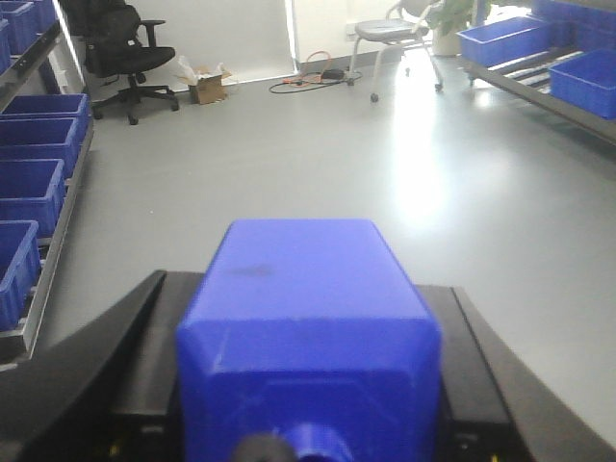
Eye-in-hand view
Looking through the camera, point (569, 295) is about 153.6 centimetres away.
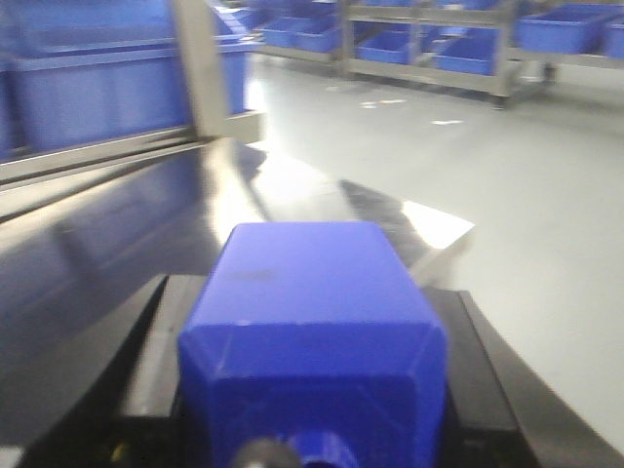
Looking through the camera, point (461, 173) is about 237.0 centimetres away.
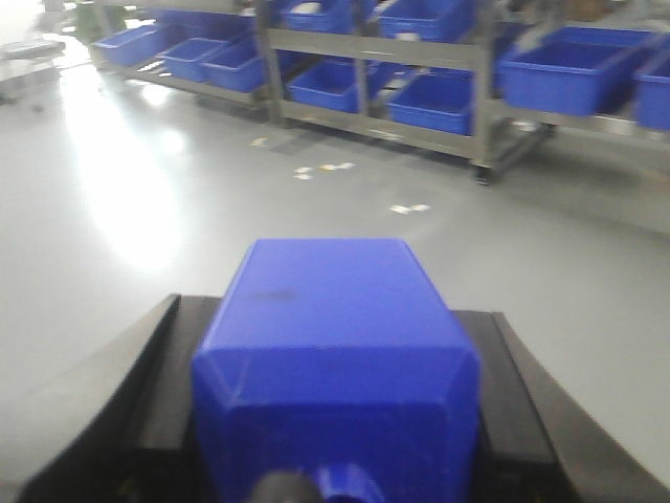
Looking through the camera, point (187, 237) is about 217.0 centimetres away.
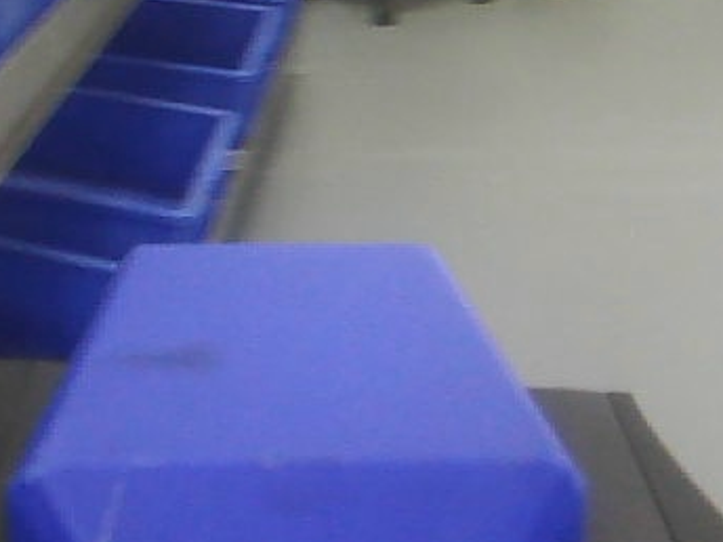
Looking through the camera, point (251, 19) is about 225.9 centimetres away.
